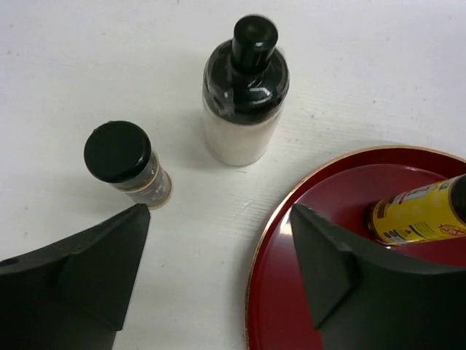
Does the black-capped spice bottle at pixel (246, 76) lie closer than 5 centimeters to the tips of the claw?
No
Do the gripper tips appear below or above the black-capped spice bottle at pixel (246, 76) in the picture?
Below
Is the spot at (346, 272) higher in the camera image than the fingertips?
No
